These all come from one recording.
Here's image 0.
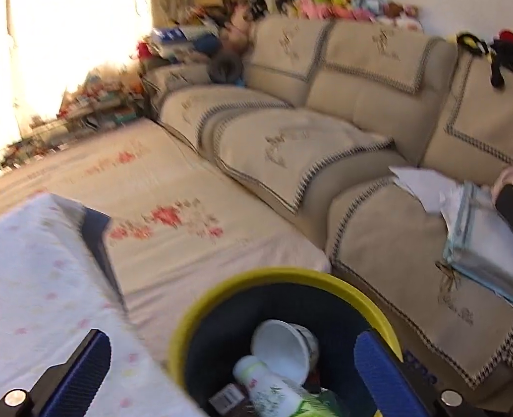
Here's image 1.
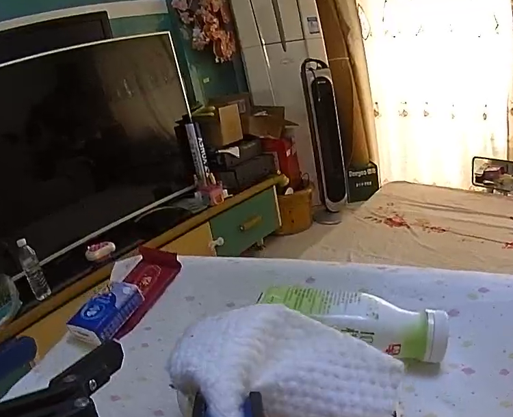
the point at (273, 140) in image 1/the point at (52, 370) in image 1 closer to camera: point at (52, 370) in image 1
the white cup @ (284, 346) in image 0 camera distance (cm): 33
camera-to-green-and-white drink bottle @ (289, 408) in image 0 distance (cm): 25
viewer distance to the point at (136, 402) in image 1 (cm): 30
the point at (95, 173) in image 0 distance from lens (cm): 154
